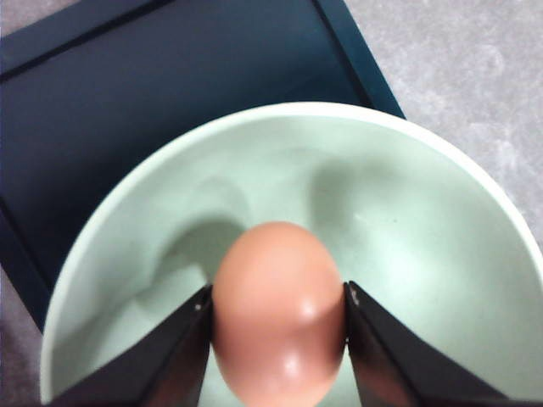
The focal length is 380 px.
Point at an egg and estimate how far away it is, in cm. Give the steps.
Position in the image: (277, 341)
Endpoints: (213, 314), (344, 314)
Size in the image = 344 - 213 = 131 px
Actual size ~ 3.8 cm
Depth = focal length * actual size / size in the image = 380 * 3.8 / 131 = 11.0 cm
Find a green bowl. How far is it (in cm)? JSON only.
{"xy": [416, 225], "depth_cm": 14.0}
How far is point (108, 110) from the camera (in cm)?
14.8
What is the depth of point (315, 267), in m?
0.112
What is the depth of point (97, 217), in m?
0.096
